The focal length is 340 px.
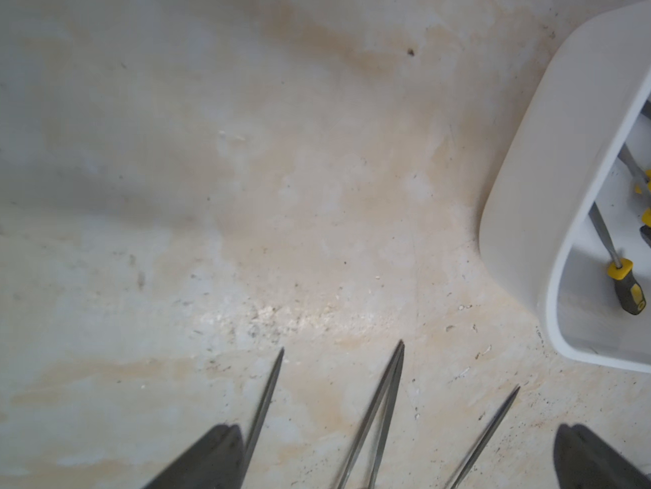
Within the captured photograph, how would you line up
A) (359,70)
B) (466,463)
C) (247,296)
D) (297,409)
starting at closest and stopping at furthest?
(359,70) < (247,296) < (297,409) < (466,463)

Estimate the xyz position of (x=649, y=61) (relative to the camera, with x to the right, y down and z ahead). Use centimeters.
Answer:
(11.2, -5.9, 9.7)

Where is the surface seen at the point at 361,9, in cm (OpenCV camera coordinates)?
(1.4, -8.4, 12.6)

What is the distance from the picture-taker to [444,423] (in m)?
0.234

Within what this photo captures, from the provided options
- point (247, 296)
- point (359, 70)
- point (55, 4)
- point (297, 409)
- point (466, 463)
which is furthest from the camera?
point (466, 463)

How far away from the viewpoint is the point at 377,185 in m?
0.154

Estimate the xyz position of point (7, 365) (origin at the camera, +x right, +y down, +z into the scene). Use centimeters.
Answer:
(-11.2, 4.0, 14.5)

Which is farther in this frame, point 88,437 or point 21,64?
point 88,437

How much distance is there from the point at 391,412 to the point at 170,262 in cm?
15.2

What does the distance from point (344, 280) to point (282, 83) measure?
0.087 meters

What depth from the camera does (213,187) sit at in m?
0.138

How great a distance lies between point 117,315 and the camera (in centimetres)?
14.8

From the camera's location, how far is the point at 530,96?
15.7cm

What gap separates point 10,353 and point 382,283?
146 mm

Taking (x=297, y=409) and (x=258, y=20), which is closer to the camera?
(x=258, y=20)

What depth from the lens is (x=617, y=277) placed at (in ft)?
0.713

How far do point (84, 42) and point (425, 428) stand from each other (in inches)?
10.06

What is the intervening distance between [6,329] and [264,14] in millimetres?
136

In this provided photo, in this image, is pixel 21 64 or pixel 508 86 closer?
pixel 21 64

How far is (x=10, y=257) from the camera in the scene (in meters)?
0.131

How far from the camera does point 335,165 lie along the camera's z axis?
14.6 cm

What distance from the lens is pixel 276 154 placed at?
139 mm

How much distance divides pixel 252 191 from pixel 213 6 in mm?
59
